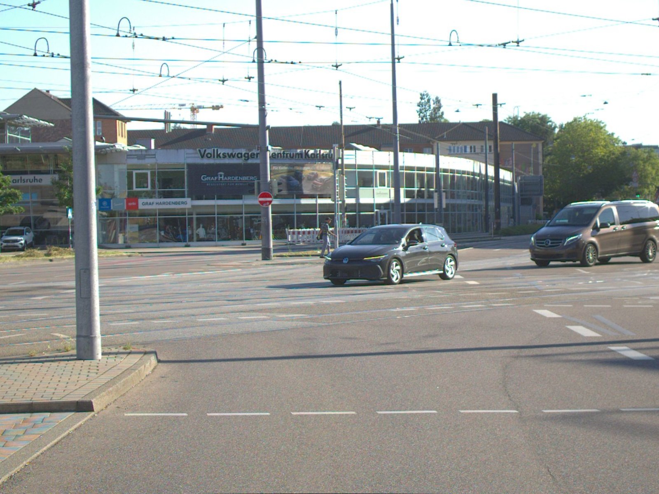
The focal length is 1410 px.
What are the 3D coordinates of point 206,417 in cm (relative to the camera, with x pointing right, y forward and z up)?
(-100, 1147, -138)

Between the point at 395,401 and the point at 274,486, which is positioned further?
the point at 395,401

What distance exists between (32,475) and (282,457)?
1.74m

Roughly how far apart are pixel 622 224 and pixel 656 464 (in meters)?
33.8

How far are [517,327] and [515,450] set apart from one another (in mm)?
10750

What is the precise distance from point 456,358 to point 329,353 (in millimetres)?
1534

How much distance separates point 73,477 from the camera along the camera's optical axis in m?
8.66

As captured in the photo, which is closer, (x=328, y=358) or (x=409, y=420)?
(x=409, y=420)

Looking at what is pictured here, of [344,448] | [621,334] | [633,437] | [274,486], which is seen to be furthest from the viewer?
[621,334]

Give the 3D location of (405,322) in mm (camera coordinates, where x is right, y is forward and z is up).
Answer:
(1148, 21202, -1123)

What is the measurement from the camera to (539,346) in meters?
18.1

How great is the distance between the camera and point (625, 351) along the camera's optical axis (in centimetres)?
1745

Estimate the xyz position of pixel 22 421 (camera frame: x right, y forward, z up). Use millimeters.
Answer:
(-2401, 11020, -1355)

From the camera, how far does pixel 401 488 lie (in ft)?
27.8

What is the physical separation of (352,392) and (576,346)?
18.5 ft

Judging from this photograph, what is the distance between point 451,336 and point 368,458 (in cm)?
1004

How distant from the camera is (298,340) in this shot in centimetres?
1859

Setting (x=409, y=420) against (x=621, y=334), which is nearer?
(x=409, y=420)

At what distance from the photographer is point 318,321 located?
21841 millimetres

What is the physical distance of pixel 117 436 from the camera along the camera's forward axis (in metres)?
10.5

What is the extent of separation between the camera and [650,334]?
19.7m

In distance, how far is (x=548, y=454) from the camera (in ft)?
32.0

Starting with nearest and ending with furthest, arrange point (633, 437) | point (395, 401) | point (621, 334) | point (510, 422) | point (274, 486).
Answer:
1. point (274, 486)
2. point (633, 437)
3. point (510, 422)
4. point (395, 401)
5. point (621, 334)
